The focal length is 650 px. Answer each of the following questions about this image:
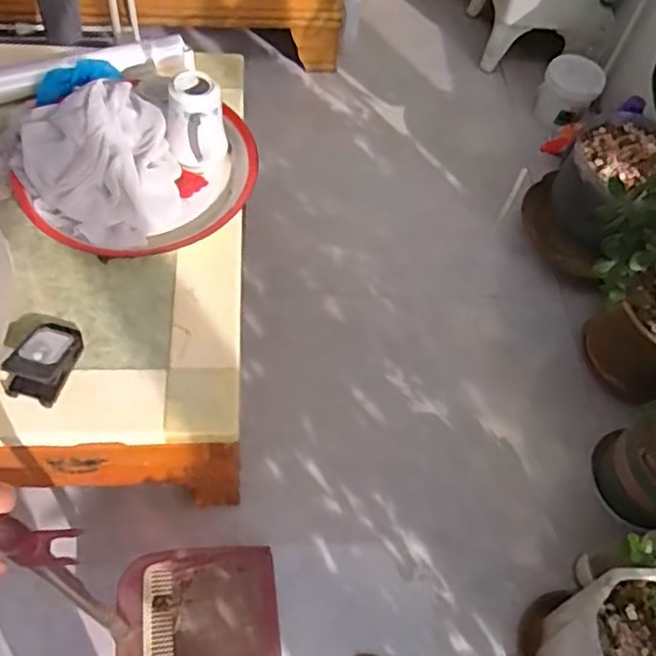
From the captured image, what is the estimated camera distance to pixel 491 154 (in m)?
2.028

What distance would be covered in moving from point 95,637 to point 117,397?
543mm

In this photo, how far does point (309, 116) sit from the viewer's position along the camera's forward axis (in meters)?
1.891

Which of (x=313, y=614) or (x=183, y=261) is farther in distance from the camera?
(x=313, y=614)

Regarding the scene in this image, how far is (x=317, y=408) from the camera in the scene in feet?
4.684

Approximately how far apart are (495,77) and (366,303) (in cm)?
97.0

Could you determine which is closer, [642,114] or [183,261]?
[183,261]

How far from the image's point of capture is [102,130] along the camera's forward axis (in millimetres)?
1021

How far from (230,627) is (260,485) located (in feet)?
0.887

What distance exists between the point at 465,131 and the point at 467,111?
0.058 meters

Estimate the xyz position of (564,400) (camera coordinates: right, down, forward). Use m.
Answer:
(0.561, 0.172, 1.550)

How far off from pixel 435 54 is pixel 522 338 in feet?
3.179

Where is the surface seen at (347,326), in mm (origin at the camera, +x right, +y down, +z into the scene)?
(46, -4, 1537)

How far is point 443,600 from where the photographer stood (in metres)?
1.244

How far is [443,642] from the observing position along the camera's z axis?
1.201 metres

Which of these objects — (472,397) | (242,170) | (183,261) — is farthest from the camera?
(472,397)

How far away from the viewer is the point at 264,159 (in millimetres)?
1712

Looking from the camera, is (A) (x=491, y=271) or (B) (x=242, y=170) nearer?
(B) (x=242, y=170)

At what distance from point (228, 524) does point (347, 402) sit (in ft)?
1.181

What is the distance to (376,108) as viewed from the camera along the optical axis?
6.332 ft

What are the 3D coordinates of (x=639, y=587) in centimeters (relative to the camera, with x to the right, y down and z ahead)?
(49.2, 41.0, 102.8)

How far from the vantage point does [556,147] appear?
1.847 metres

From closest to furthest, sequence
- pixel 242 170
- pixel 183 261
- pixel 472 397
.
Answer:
pixel 183 261
pixel 242 170
pixel 472 397
